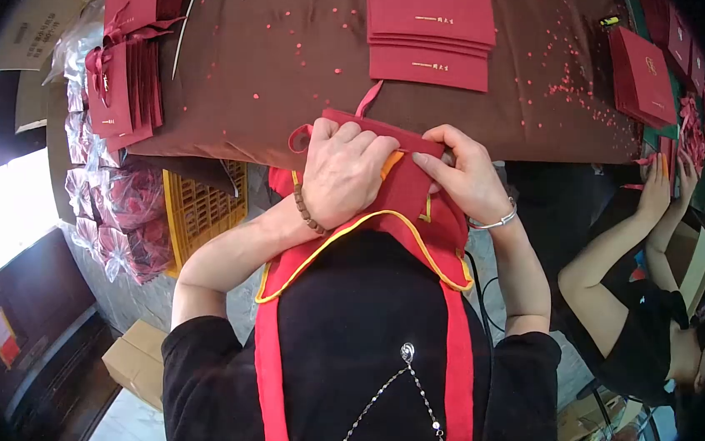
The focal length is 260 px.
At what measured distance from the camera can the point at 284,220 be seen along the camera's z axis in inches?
9.66

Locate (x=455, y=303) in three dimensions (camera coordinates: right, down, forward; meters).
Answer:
(0.084, 0.067, 0.189)

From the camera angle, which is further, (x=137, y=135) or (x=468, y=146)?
(x=137, y=135)

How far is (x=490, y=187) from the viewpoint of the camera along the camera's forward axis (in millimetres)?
218

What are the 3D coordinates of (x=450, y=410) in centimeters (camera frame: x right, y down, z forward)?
(6.9, 13.2, 13.3)

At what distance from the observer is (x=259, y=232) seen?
25.0 centimetres

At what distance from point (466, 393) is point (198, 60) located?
457 mm

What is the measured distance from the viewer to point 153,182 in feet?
1.367

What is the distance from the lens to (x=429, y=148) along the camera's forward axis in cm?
25.8

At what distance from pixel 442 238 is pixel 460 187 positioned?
0.376ft

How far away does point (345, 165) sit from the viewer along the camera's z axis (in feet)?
0.682

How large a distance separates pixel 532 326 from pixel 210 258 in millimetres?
386

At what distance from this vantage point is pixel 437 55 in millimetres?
232

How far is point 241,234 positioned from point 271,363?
145mm

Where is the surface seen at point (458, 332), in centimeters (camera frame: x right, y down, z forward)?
(8.1, 8.5, 17.0)

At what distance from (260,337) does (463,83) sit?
1.068 feet

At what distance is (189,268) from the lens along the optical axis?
0.248 meters

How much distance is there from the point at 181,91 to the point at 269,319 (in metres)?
0.319

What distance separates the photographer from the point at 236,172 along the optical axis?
802mm
